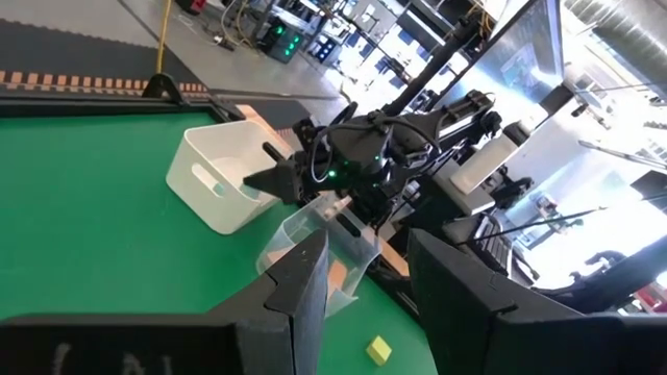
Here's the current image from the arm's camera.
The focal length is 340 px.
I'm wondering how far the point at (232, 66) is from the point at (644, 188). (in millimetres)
Roughly 5071 millimetres.
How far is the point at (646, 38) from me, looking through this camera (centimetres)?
Roughly 316.1 centimetres from the viewpoint.
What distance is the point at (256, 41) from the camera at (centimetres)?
Around 441.6 centimetres.
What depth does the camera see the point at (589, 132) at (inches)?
Estimated at 169.6 inches.
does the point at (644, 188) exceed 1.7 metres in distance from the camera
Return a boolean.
True
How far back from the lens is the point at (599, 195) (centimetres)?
Its depth is about 432.7 centimetres.
